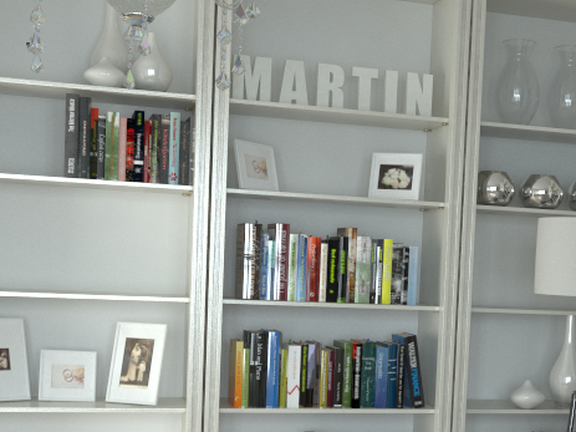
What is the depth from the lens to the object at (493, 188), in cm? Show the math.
Edges: (477, 187), (514, 187)
Actual size across the line of sight ≈ 14.9 cm
Apparent size = 514 − 477 = 37 px
Focal length ≈ 1100 px
Distance from the camera = focal length × actual size / apparent size = 1100 × 14.9 / 37 = 443.0 cm
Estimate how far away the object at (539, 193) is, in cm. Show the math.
Edges: (521, 191), (564, 191)
Actual size across the line of sight ≈ 17.7 cm
Apparent size = 564 − 521 = 43 px
Distance from the camera = focal length × actual size / apparent size = 1100 × 17.7 / 43 = 452.8 cm
